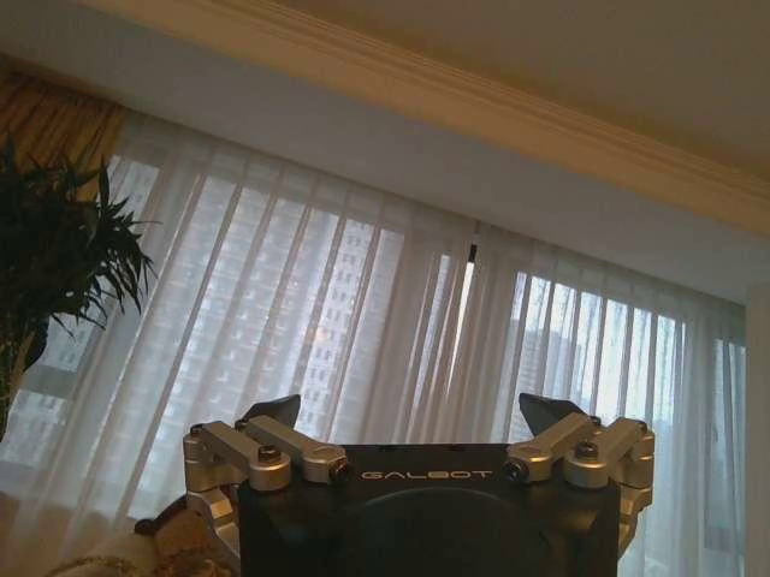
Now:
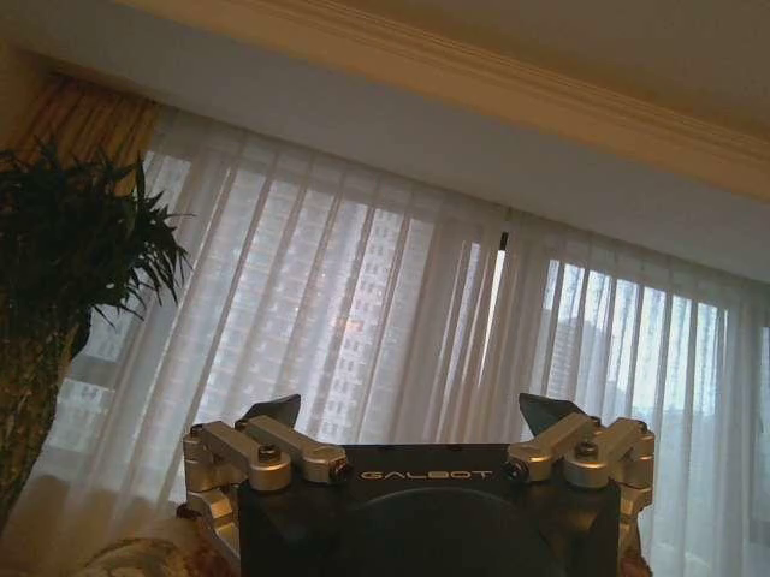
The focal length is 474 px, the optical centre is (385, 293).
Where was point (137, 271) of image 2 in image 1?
[99, 279]
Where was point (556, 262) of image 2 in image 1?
[523, 275]
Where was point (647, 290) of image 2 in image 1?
[610, 303]
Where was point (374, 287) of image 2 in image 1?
[346, 297]
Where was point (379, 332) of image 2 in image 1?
[349, 341]
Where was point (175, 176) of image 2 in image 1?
[141, 182]
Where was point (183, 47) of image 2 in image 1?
[152, 52]
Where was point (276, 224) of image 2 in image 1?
[245, 232]
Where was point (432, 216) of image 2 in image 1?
[403, 227]
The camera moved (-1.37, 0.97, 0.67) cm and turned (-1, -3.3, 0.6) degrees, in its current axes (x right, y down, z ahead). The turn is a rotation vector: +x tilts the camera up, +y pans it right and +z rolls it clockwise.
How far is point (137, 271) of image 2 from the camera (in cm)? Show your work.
Same point in image 1: (99, 279)
Lens distortion: small
With the camera's turn undone = (99, 279) rotated by (1, 3.3, -0.6) degrees = (135, 274)
Disparity in y = 274 − 271 = 3 px, too small to triangulate
Depth ≈ 193.4 cm
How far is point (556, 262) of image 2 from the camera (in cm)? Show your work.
Same point in image 1: (523, 275)
Lens distortion: small
With the camera's turn undone = (523, 275) rotated by (1, 3.3, -0.6) degrees = (553, 265)
Disparity in x = 553 − 556 = -3 px, too small to triangulate
Depth ≈ 264.4 cm
